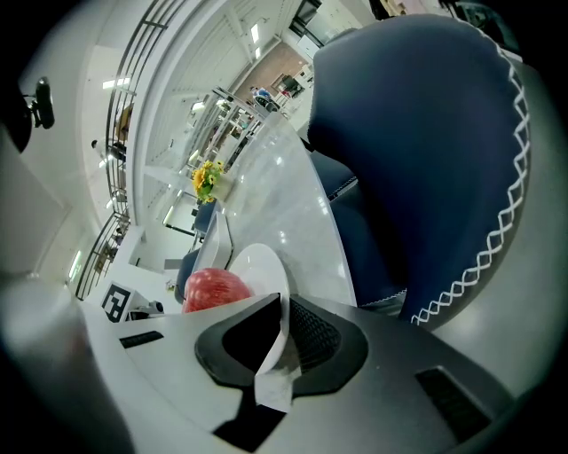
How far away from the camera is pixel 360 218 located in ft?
1.160

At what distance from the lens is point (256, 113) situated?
1.899 m

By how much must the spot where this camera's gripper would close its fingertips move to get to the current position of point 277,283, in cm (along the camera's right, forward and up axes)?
(0.0, 2.1, -0.1)

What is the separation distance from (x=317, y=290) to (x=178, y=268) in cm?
182.8

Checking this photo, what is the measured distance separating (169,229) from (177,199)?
132.5 cm

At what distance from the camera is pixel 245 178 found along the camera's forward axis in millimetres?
434

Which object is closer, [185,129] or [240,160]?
[240,160]

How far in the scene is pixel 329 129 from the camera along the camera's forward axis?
0.769 ft

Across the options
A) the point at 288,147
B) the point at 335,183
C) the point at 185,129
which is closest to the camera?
the point at 288,147

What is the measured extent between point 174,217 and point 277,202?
6.301 metres

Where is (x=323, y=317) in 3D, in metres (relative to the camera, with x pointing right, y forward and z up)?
(0.022, 0.066, -0.050)

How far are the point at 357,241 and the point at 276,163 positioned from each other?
282 millimetres

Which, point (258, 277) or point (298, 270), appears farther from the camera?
point (258, 277)

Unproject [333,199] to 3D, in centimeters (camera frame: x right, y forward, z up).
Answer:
(18.9, 49.9, 11.5)

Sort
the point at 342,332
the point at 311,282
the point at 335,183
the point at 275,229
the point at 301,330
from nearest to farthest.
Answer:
the point at 342,332 < the point at 301,330 < the point at 311,282 < the point at 275,229 < the point at 335,183

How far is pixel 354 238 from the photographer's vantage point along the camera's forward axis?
345 mm

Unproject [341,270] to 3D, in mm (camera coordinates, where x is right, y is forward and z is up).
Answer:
(44, 98, -32)

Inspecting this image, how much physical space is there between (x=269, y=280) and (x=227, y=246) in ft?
0.579

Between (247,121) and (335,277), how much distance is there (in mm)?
3011

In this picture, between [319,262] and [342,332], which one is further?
[319,262]

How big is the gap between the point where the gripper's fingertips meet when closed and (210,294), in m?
0.070

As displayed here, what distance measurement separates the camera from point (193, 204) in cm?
518.5

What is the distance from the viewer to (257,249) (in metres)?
0.159

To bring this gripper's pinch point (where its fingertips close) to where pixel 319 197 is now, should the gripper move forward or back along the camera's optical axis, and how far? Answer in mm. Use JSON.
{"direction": "forward", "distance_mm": 35}

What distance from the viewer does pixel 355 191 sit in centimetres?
40.7

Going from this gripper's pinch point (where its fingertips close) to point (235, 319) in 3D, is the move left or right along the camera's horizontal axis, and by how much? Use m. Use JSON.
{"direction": "left", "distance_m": 0.020}

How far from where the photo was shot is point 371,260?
0.934 feet
